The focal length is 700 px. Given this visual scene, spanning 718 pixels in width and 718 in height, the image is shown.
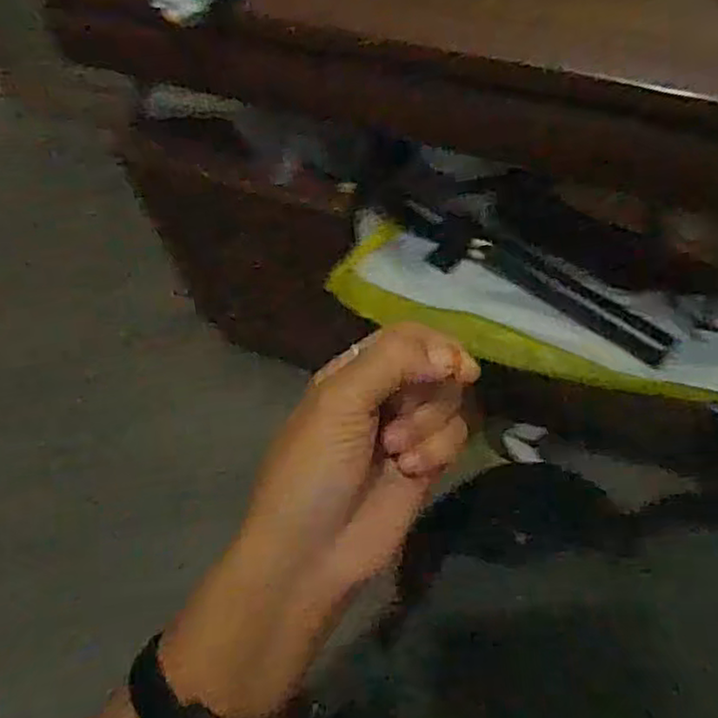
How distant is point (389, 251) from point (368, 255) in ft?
0.077

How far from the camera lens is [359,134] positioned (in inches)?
28.58

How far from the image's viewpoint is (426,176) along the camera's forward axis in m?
0.735

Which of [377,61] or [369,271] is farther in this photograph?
[369,271]

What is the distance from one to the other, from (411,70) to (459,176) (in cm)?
11.7

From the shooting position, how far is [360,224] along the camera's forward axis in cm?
76.5

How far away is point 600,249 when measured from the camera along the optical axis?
71.3 centimetres

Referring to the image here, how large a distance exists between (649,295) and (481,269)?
17.1cm

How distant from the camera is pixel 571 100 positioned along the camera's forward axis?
0.674m

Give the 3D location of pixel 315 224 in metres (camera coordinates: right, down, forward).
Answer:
(-0.047, -0.148, 0.766)

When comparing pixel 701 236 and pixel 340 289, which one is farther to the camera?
pixel 340 289

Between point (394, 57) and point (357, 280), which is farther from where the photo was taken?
point (357, 280)

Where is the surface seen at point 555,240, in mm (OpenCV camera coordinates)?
(205, -124, 727)

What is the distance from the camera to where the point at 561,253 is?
728 mm

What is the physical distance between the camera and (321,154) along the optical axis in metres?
0.734

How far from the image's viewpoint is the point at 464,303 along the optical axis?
76.4 cm

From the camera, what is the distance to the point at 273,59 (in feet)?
2.261

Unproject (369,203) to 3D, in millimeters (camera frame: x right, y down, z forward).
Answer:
(12, -168, 752)

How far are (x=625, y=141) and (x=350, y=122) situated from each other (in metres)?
0.273

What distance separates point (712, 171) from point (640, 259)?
10.3 cm

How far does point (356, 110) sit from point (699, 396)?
1.455 ft
